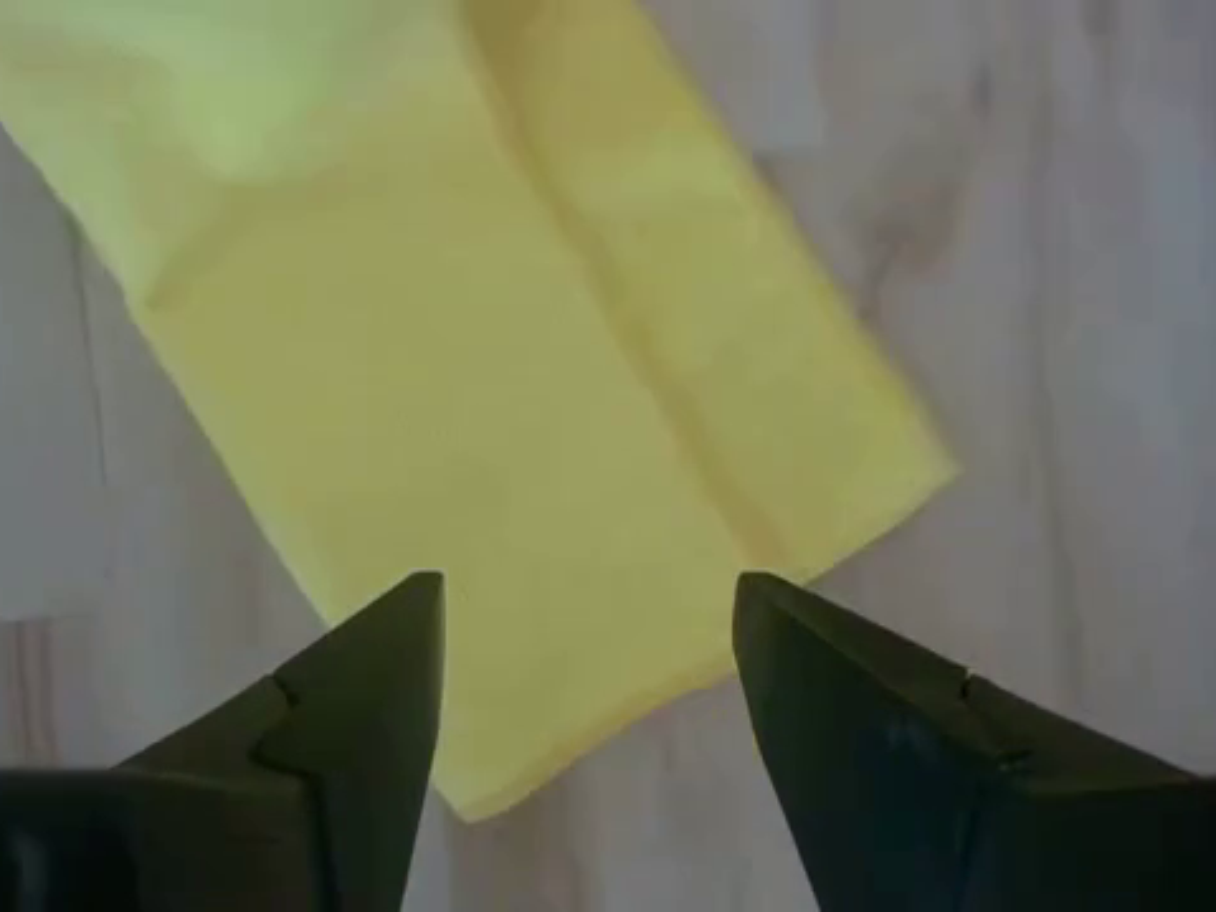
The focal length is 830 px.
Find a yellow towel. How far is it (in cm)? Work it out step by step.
Position in the image: (540, 388)
Edges: (197, 414), (678, 76)
Span in the image = √((678 - 197)² + (414 - 76)²) = 588 px
Real span ≈ 16.8 cm
Distance = focal length · real span / span in the image = 830 · 16.8 / 588 = 23.7 cm
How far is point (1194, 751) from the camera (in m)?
0.228
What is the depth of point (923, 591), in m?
0.231
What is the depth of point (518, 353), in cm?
23.0
